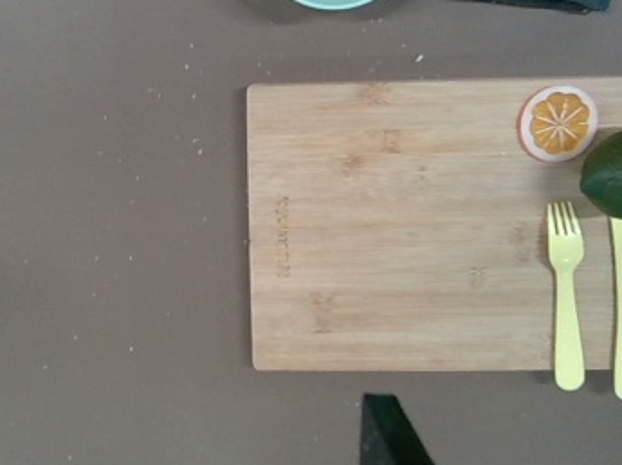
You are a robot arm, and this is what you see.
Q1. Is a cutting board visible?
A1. yep

